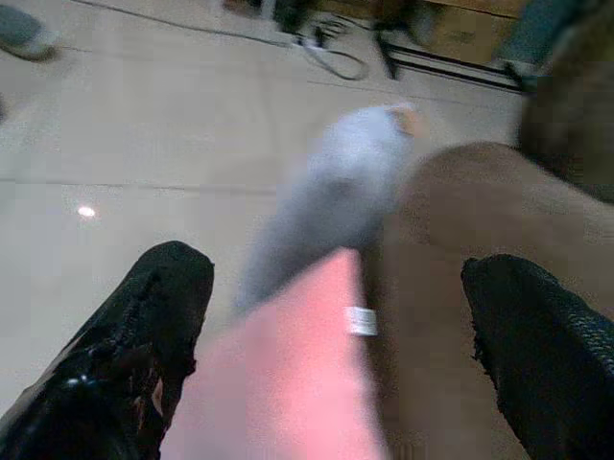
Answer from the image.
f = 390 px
The span of the small white tag from edge to edge is 1.0 in.
Measured from the camera, the small white tag is 14.4 in away.
